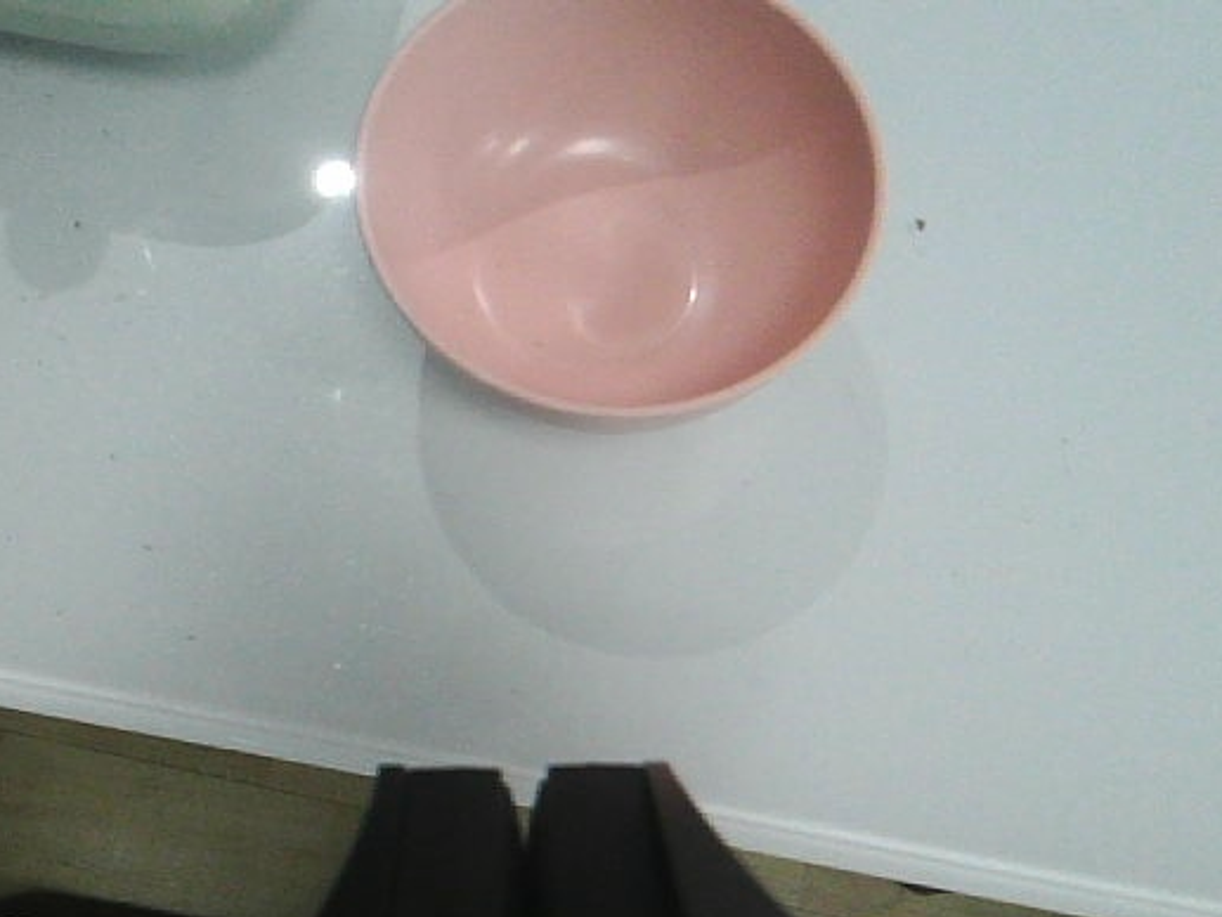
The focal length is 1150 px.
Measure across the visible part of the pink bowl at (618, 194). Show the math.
Real span: about 12.9 cm
Edge pixels: (360, 207), (878, 207)
Span in pixels = 878 - 360 = 518 px
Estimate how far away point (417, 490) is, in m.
0.328
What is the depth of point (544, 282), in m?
0.336
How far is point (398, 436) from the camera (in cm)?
33.3
